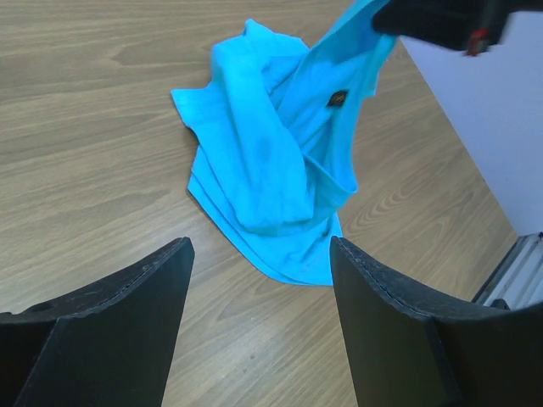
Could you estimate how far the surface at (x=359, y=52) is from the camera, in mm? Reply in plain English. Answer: Looks like 299 mm.
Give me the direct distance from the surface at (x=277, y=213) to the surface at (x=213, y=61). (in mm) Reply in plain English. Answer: Roughly 176 mm.
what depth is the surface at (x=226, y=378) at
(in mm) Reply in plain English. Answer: Roughly 289 mm from the viewpoint.
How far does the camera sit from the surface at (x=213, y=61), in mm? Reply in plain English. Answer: Somewhere near 349 mm.
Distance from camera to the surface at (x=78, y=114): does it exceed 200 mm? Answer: yes
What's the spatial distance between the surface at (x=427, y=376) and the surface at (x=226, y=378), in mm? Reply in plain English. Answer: I'd say 266 mm.
